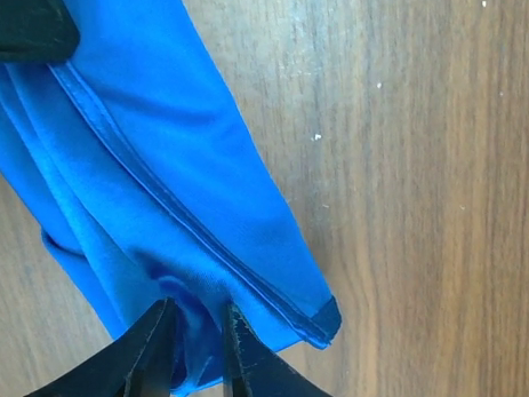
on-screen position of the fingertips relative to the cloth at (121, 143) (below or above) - below
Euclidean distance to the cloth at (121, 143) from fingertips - 0.064 meters
